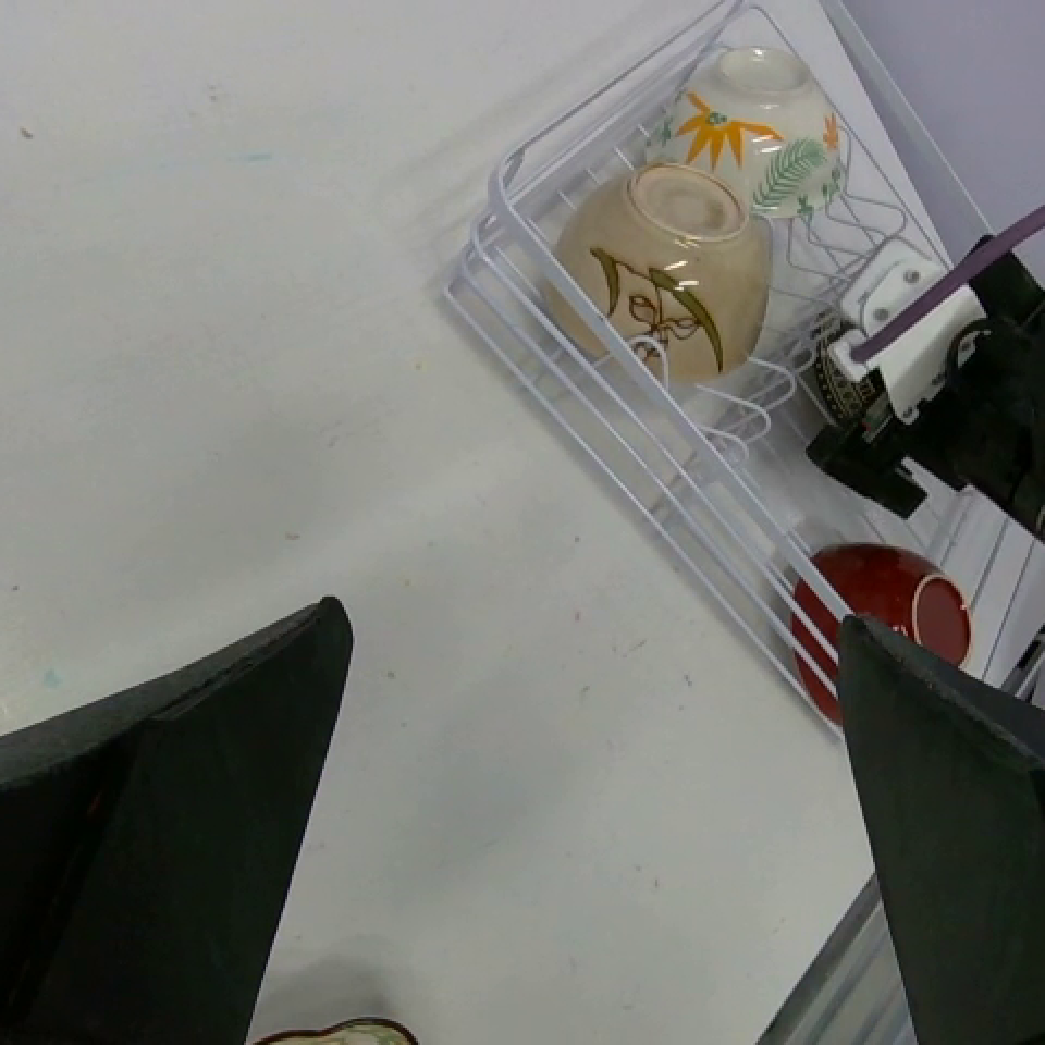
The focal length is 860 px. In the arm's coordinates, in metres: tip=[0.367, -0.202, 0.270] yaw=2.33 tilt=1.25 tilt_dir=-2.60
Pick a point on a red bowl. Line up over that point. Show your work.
Red bowl: pixel (884, 582)
Where the gripper would land: (269, 721)
Error right in the image ≈ 0.302 m
Error up in the image ≈ 0.091 m
Image right, in the arm's axes = (cos(yaw), sin(yaw)) = (cos(2.33), sin(2.33)) = (-0.688, 0.725)
Image up, in the arm's axes = (-sin(yaw), cos(yaw)) = (-0.725, -0.688)
Move = error right × image right + error up × image up = 0.302 × (-0.688, 0.725) + 0.091 × (-0.725, -0.688) = (-0.274, 0.156) m
Target = tip + move = (0.367, -0.202) + (-0.274, 0.156) = (0.093, -0.046) m
Distance to move = √((-0.274)² + 0.156²) = 0.315 m
Lined up before moving (within 0.02 m)? 0.315 ≥ 0.02, so no
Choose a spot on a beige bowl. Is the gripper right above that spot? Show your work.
Beige bowl: pixel (662, 249)
Where the gripper would land: (269, 721)
Error right in the image ≈ 0.116 m
Error up in the image ≈ 0.208 m
Image right, in the arm's axes = (cos(yaw), sin(yaw)) = (cos(2.33), sin(2.33)) = (-0.688, 0.725)
Image up, in the arm's axes = (-sin(yaw), cos(yaw)) = (-0.725, -0.688)
Move = error right × image right + error up × image up = 0.116 × (-0.688, 0.725) + 0.208 × (-0.725, -0.688) = (-0.231, -0.059) m
Target = tip + move = (0.367, -0.202) + (-0.231, -0.059) = (0.136, -0.261) m
Distance to move = √((-0.231)² + (-0.059)²) = 0.238 m
Lined up (within 0.02 m)? 0.238 ≥ 0.02, so no
